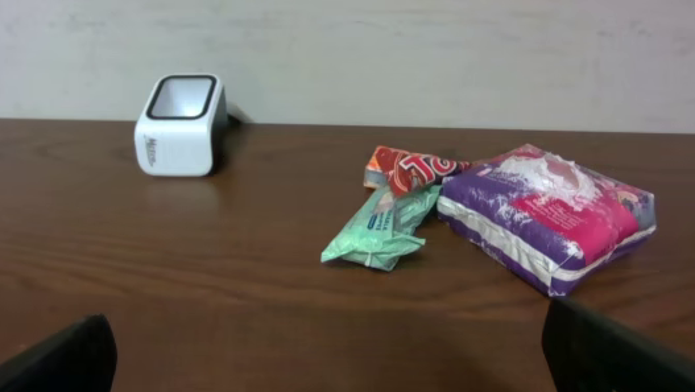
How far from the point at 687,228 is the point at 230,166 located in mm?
479

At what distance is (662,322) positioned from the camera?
32.7 cm

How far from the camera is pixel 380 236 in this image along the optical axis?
1.131ft

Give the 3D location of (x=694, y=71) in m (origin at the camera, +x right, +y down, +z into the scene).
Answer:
(0.441, -0.159, 0.570)

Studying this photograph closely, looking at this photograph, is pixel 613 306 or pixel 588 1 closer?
pixel 613 306

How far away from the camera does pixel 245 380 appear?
27.3 centimetres

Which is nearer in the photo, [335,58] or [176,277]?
[176,277]

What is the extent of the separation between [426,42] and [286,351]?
43.0 centimetres

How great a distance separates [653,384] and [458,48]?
1.804 ft

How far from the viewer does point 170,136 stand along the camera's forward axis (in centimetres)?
46.5

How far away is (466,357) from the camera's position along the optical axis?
0.971 ft

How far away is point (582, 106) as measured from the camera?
59.9 centimetres

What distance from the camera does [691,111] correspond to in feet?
1.961

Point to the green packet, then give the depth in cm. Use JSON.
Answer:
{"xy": [381, 228], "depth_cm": 34.9}

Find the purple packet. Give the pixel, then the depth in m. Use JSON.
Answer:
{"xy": [547, 214], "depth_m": 0.336}

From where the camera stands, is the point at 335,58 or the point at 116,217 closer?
the point at 116,217

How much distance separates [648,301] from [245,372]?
307 millimetres

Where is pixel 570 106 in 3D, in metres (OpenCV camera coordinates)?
(0.302, -0.122, 0.599)

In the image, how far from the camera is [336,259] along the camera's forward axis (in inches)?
14.79
